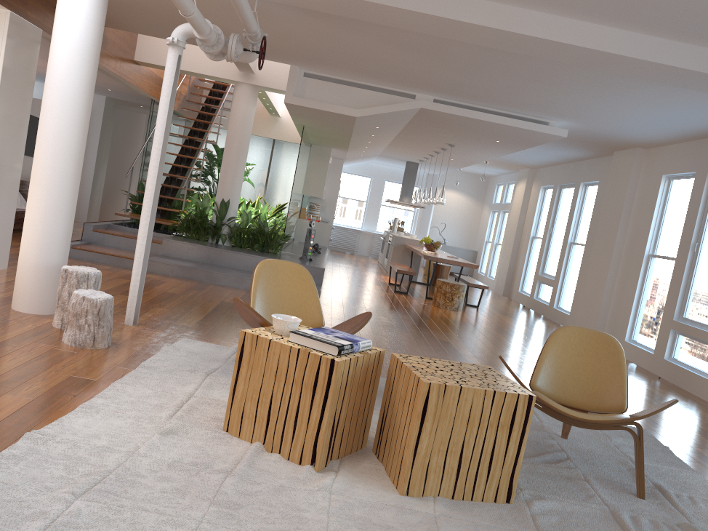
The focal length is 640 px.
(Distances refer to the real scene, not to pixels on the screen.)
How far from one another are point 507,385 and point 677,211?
580cm

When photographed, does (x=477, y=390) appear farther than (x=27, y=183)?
No

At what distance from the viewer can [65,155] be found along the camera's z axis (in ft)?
15.2

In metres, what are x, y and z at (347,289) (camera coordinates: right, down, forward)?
(-0.10, 0.35, 9.66)

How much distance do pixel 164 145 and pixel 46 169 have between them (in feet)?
2.75

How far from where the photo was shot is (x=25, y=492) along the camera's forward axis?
223 centimetres

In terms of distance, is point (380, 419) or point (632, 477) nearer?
point (380, 419)

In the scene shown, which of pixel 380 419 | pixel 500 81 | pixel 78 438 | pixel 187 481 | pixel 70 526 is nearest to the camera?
pixel 70 526

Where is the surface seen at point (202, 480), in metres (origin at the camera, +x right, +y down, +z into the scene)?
(-0.61, 0.86, 2.59)

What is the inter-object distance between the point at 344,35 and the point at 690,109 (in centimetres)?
331

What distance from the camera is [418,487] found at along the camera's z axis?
2.81 meters

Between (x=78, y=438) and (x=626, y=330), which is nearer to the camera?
(x=78, y=438)

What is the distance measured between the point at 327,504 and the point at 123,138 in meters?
12.0

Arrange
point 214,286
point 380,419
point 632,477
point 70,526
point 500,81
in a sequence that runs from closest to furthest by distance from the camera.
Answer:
point 70,526
point 380,419
point 632,477
point 500,81
point 214,286

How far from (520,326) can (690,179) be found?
9.74 feet

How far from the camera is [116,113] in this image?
13.0 metres

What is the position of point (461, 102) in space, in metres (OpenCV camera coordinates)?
(1.30, -1.98, 7.81)

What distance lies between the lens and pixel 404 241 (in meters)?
12.9

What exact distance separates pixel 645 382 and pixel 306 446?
497cm

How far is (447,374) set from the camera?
2.99m

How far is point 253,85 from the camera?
873 cm

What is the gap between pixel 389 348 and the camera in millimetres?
5899

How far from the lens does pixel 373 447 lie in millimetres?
3260
